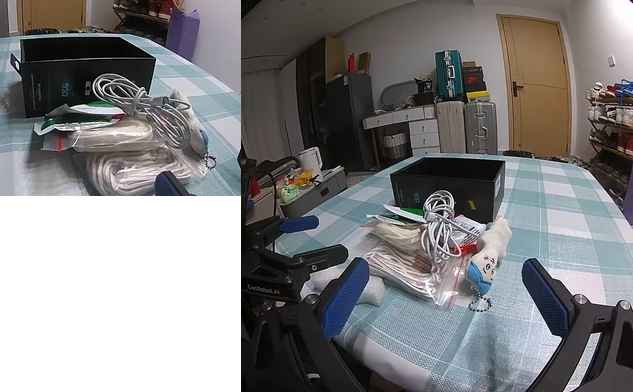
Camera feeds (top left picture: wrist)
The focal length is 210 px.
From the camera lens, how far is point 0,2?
4.953 ft

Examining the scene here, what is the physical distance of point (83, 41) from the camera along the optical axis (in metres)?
0.343

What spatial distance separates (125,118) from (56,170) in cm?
8.4

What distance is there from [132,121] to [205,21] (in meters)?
1.566

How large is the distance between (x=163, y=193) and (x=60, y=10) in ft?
8.886

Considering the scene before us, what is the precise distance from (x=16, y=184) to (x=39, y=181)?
0.022 metres

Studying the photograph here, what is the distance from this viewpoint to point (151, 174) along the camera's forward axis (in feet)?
0.543

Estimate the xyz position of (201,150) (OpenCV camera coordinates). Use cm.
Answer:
(9.4, 5.6, 21.5)

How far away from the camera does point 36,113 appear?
0.802 feet

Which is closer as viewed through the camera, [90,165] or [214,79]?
[90,165]

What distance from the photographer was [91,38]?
347 mm

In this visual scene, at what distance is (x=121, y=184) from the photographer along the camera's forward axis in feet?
0.489

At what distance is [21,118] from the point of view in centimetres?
24.1

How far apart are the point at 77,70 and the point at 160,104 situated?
0.104 metres

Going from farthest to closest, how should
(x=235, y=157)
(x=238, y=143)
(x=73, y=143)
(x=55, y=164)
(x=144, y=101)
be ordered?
(x=238, y=143) → (x=235, y=157) → (x=144, y=101) → (x=55, y=164) → (x=73, y=143)

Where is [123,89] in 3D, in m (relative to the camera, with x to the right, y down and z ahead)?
(0.004, -0.010, 0.244)

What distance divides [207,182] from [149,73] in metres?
0.163

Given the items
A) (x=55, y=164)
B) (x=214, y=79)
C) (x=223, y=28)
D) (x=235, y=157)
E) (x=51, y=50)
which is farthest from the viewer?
(x=223, y=28)

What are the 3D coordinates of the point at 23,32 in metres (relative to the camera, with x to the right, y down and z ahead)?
(-1.166, -0.842, 2.252)

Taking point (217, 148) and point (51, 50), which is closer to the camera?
point (217, 148)

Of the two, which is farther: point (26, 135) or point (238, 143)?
point (238, 143)

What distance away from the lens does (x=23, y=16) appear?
2.164 m

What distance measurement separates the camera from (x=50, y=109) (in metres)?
0.249
